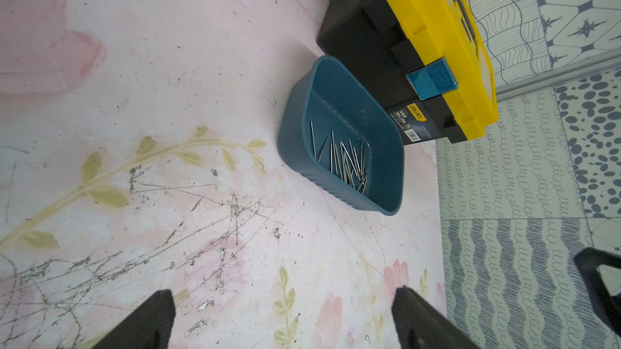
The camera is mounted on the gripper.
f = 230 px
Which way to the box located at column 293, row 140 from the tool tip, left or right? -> With respect to the fingers, the box located at column 293, row 140 is located on the right.
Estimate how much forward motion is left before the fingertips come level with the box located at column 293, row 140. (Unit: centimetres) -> Along where the gripper points, the separation between its tips and the box located at column 293, row 140 is 21.0 cm.
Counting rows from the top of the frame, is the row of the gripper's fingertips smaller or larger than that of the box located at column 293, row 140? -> The row number is larger for the gripper's fingertips.
